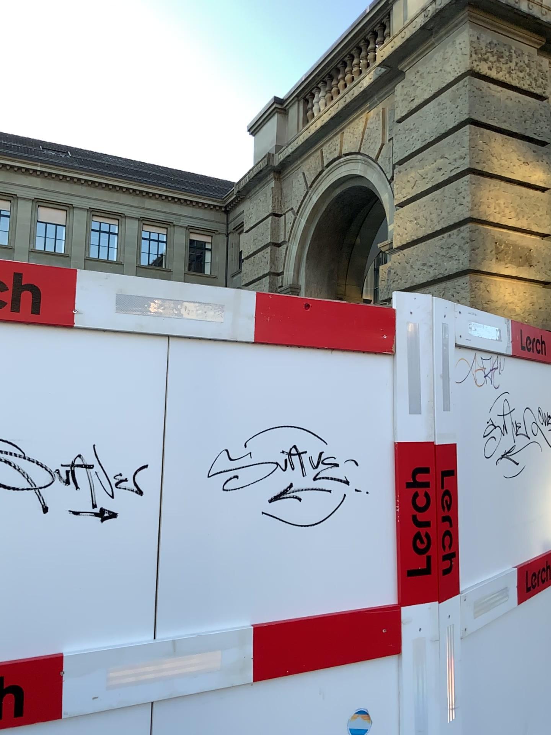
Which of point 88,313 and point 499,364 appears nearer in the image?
point 88,313

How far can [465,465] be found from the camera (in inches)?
89.0

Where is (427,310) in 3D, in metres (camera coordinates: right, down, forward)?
(0.54, -0.17, 2.13)

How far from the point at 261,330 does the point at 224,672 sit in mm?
967

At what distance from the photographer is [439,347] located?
216 centimetres

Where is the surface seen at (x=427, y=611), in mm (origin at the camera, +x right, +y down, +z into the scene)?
(502, 824, 1999)

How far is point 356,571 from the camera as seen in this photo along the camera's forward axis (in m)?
1.85

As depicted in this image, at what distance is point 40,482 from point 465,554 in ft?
5.03

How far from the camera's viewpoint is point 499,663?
235 centimetres

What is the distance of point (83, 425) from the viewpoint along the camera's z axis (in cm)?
157

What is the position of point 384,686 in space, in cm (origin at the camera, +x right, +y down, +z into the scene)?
(33, 99, 185)

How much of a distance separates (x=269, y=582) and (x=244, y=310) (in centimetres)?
80

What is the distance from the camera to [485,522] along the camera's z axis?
2.45 meters

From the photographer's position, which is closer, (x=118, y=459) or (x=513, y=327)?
(x=118, y=459)

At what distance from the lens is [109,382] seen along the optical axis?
160 cm

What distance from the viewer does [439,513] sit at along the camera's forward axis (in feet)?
6.96

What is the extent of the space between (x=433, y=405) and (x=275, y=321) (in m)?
0.71

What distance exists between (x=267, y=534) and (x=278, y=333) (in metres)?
0.59

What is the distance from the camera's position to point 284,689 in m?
1.73

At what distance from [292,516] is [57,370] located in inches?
31.1
